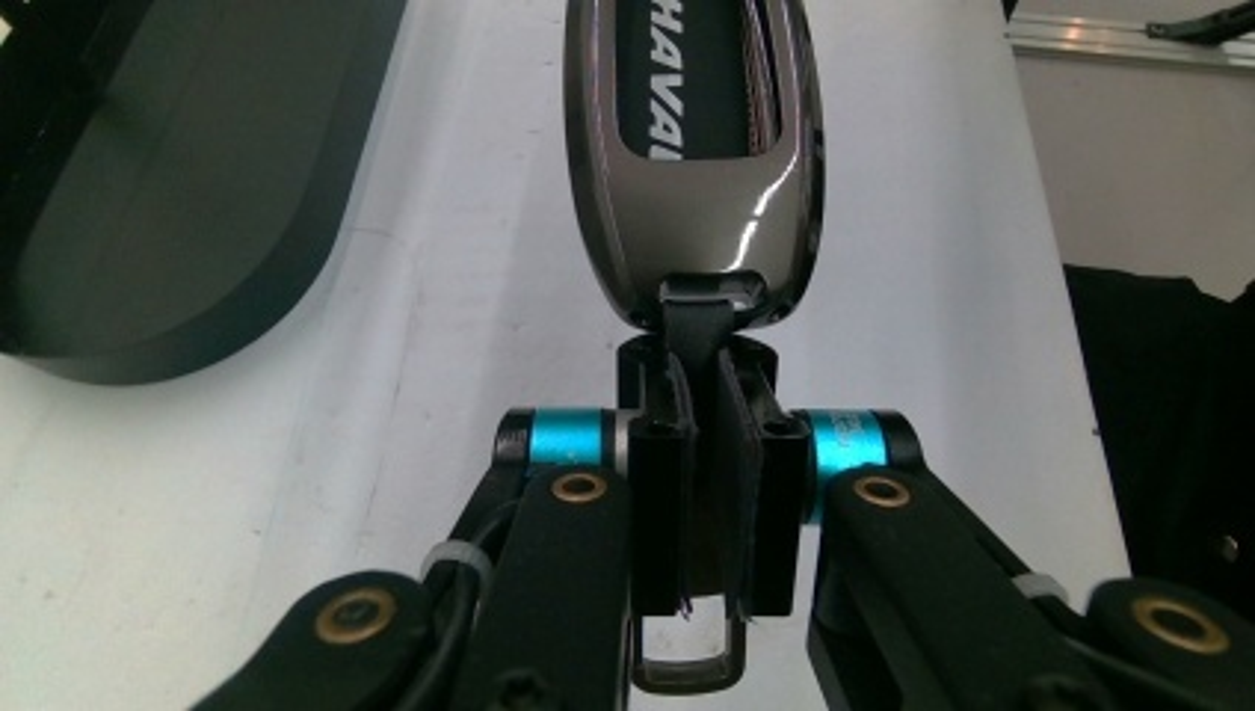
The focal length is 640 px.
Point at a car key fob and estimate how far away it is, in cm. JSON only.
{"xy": [694, 125], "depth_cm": 9.4}
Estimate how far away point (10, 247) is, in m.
0.271
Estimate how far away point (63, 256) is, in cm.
27.1
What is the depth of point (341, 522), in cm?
22.8
